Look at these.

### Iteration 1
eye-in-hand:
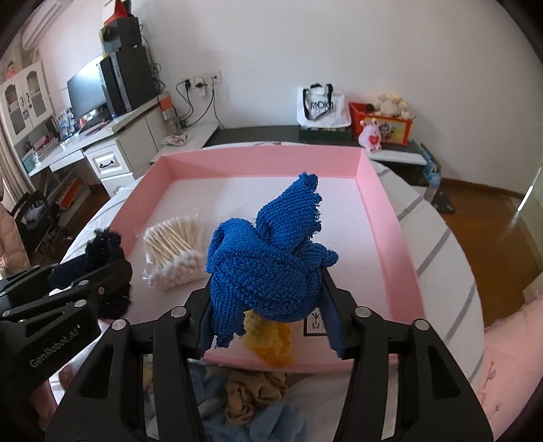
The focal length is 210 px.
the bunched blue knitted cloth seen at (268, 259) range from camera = 8.6 cm
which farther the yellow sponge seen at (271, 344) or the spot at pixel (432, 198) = The spot at pixel (432, 198)
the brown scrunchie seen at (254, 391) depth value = 9.7 cm

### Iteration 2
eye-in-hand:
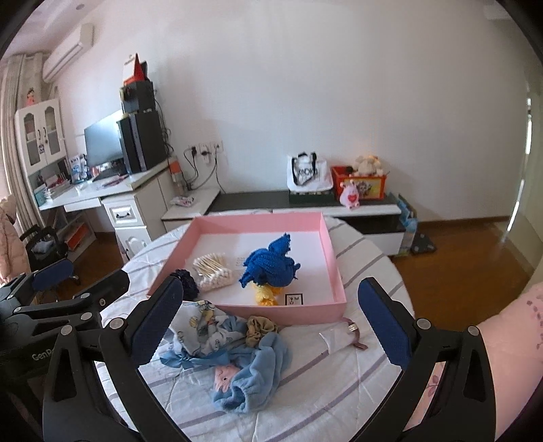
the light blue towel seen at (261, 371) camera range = 18.8 cm
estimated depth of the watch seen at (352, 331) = 23.4 cm

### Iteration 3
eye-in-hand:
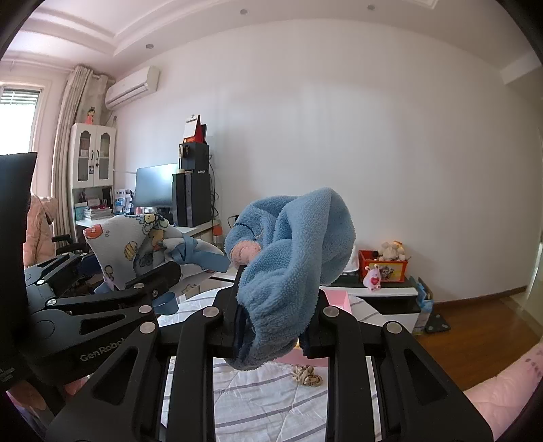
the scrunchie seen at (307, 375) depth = 28.5 cm

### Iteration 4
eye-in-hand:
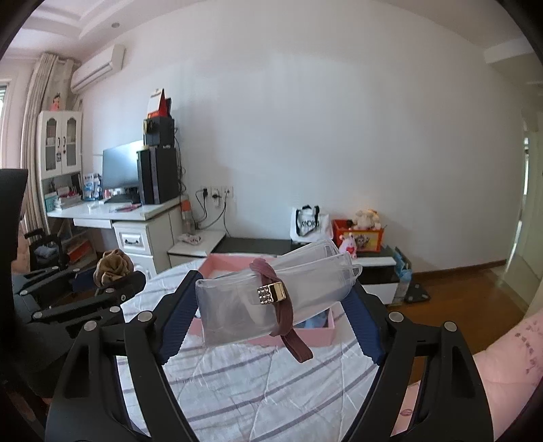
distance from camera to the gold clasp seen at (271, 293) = 9.3 cm

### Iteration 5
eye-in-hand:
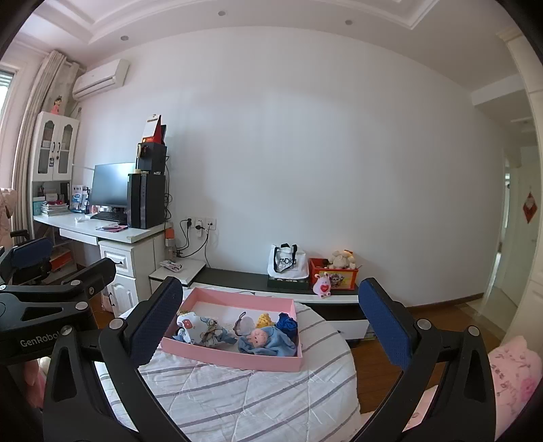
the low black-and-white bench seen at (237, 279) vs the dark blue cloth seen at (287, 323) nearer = The dark blue cloth
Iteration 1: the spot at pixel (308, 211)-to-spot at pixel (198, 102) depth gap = 106.1 cm
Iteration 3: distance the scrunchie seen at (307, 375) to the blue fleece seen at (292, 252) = 33.6 cm
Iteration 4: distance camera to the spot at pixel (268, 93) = 135.6 cm
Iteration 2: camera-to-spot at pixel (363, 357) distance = 21.0 cm
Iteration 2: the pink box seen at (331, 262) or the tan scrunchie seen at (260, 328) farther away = The pink box
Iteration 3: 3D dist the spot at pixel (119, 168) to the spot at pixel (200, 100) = 131.4 cm
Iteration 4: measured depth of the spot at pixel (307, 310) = 9.7 cm
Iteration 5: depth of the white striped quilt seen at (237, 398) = 26.6 cm
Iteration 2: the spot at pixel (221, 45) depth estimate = 103.8 cm
